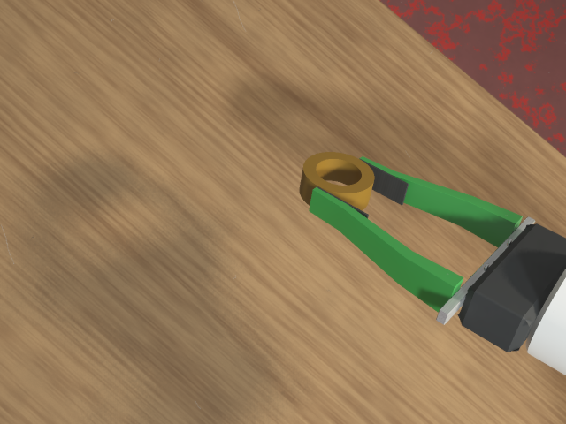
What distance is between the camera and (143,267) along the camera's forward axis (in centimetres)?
66.9

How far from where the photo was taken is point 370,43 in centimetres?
76.1

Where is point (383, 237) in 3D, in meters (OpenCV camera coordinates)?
(0.062, 0.016, 0.465)

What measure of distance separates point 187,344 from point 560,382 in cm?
35.2

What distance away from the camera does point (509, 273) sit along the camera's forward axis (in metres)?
0.445

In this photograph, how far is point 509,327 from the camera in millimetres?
424

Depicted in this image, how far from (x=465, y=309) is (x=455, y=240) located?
0.958ft

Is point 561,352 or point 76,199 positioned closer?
point 561,352

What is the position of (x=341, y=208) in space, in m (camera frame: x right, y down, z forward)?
(0.038, -0.003, 0.485)

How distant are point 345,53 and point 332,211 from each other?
1.006 ft

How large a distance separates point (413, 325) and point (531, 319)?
28.1cm

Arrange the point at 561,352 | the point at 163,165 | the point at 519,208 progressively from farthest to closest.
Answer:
the point at 519,208, the point at 163,165, the point at 561,352

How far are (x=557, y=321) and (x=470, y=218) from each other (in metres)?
0.112

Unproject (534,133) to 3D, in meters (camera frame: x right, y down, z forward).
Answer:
(0.257, -0.080, 0.767)

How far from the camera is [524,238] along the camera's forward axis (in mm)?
475

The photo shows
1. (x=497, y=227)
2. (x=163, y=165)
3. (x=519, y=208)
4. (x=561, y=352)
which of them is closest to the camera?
(x=561, y=352)

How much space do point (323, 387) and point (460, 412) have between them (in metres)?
0.130

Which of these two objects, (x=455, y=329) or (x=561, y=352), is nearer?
(x=561, y=352)

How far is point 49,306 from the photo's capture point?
0.647 m

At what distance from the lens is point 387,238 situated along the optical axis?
1.521ft

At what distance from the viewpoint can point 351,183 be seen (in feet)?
1.757

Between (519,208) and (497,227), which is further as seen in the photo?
(519,208)

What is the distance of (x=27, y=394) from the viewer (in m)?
0.628
